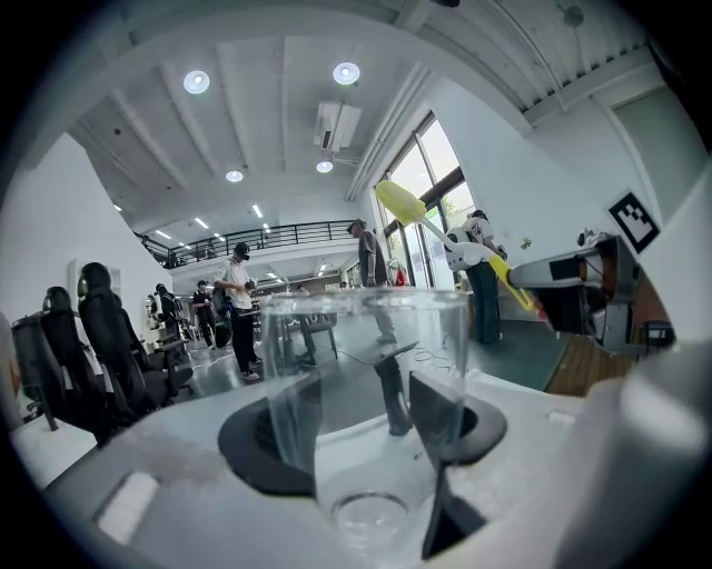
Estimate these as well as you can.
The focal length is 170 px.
<question>I want to know how far pixel <297, 202> is from the camera. Reply in plain English.</question>
<answer>The image puts pixel <297, 202> at a depth of 560 cm.</answer>
<question>What's the camera's distance to pixel <247, 382>? Reply in plain English.</question>
<answer>In this image, the depth of pixel <247, 382> is roughly 147 cm.</answer>
<question>Quick one: depth of pixel <501, 331>? Reply in plain English.</question>
<answer>The distance between the camera and pixel <501, 331> comes out to 166 cm.</answer>
<question>Give me the depth of pixel <304, 177>. Reply in plain English.</question>
<answer>The z-distance from the camera to pixel <304, 177> is 544 cm.</answer>
<question>From the camera's point of view, is pixel <501, 233> more than 140 cm away?</question>
<answer>yes</answer>
